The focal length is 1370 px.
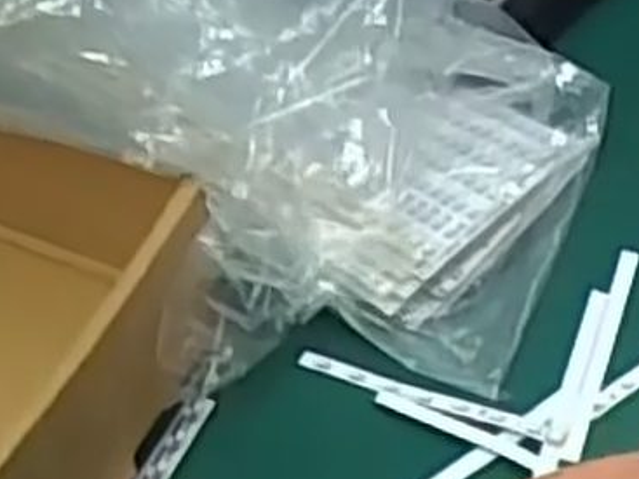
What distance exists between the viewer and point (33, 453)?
0.361 meters

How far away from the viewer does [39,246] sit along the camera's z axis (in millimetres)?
486

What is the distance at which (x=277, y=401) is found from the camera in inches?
17.35

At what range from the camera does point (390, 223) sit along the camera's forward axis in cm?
46.5

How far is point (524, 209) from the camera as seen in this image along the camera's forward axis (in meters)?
0.477

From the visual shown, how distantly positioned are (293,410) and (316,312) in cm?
3.3

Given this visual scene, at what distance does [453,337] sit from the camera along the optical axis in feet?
1.451

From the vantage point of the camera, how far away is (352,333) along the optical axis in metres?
0.447

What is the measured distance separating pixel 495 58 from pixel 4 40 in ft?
0.561

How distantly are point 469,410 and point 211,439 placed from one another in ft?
0.267

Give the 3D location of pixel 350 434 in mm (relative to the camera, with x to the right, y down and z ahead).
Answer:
(10, 61, 429)

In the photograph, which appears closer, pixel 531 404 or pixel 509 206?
pixel 531 404

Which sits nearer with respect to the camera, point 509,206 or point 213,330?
point 213,330

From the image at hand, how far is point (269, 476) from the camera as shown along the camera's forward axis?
1.375 ft

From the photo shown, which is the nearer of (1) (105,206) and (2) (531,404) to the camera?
(2) (531,404)

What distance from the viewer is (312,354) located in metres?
0.449

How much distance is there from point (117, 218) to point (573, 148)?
164 mm

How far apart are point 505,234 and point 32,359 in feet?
0.543

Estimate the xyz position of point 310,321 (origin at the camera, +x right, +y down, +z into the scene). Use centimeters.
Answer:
(-0.3, 2.7, 44.8)

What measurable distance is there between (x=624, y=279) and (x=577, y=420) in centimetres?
6.3

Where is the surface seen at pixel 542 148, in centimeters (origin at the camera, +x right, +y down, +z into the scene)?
(8.0, -3.2, 49.3)
